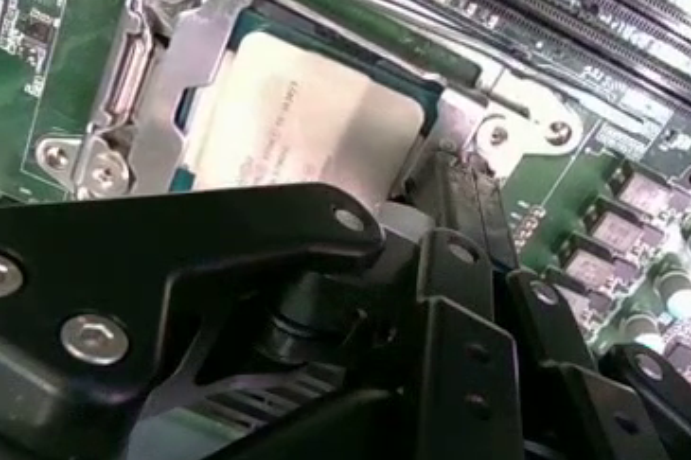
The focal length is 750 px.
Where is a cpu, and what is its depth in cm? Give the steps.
Position in the image: (298, 131)
Endpoints: (199, 98), (396, 176)
Span in the image = √((396 - 199)² + (176 - 98)²) = 212 px
Real span ≈ 4.3 cm
Depth = focal length × real span / span in the image = 750 × 4.3 / 212 = 15.2 cm
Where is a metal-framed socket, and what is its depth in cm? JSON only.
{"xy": [158, 48], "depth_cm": 14.7}
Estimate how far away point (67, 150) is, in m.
0.17
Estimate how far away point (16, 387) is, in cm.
6.8
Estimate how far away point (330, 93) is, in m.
0.15
